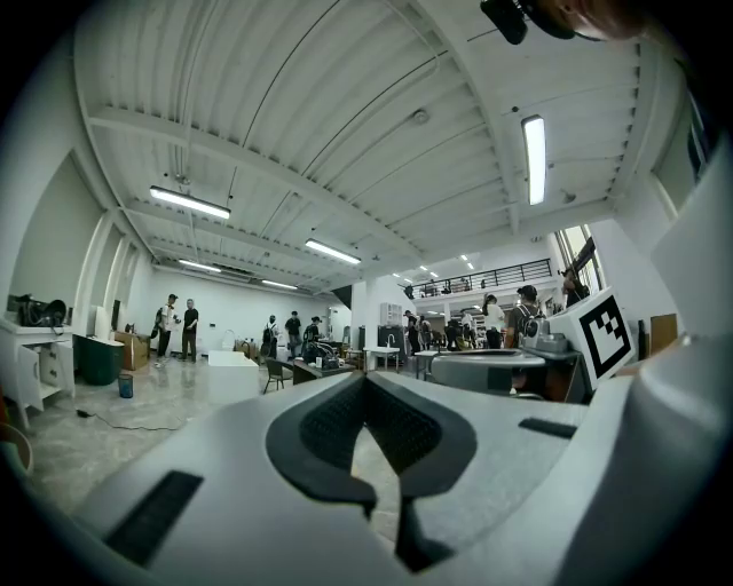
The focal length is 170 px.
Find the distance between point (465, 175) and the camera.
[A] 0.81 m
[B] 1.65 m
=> [B]
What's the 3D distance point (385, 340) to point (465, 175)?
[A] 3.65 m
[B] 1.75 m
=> [A]
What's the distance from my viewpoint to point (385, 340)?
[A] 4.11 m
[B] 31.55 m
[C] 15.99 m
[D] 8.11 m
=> [A]
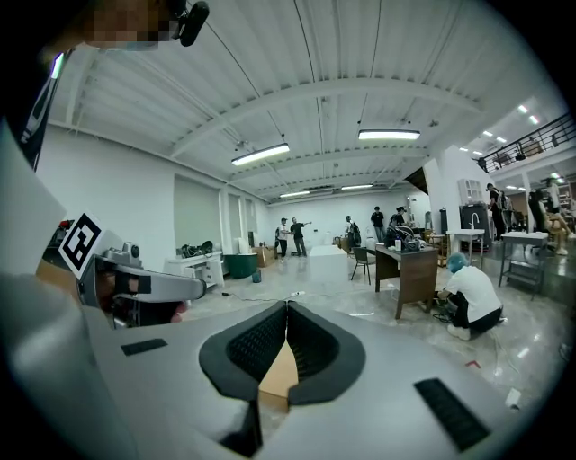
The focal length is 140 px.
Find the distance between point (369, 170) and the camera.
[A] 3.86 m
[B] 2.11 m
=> [A]
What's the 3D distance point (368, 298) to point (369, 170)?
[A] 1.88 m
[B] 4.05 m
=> [B]
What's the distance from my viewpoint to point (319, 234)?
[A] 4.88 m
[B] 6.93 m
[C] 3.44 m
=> [A]
